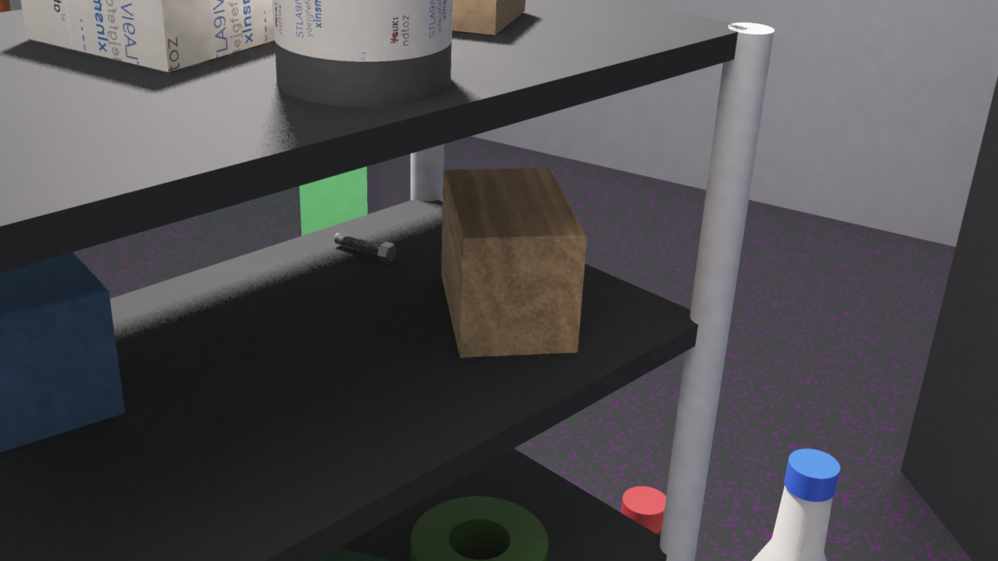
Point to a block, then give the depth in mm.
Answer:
(511, 263), 476 mm

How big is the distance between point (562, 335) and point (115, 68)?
21.9 centimetres

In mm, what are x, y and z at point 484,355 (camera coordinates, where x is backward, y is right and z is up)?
(-495, -7, -34)

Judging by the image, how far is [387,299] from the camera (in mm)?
542

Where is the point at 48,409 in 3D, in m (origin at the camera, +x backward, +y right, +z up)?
(-0.423, -0.172, -0.049)

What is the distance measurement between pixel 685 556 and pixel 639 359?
0.147 metres

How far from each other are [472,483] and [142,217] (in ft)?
1.263

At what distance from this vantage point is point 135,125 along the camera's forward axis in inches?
13.11

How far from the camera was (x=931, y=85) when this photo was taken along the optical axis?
3.302 meters

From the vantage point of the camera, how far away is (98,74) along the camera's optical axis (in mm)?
378

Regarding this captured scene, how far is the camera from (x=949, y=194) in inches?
133.65

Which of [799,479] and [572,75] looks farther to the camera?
[799,479]

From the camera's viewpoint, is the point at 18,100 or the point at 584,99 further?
the point at 584,99

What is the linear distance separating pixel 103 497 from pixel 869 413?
7.883 feet

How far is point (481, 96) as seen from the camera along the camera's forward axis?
373mm

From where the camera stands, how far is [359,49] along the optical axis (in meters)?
0.348

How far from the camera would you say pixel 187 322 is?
1.684 ft

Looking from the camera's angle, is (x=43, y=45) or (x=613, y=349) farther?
(x=613, y=349)
